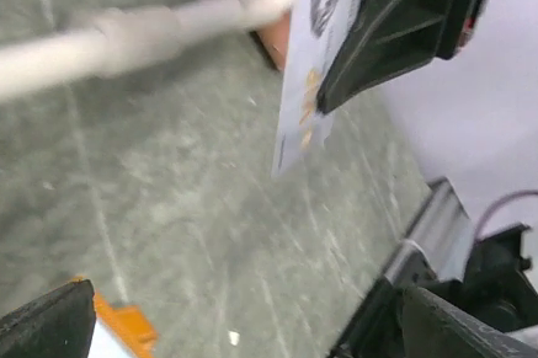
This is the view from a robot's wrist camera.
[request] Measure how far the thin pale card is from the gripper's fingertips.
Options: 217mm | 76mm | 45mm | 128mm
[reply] 128mm
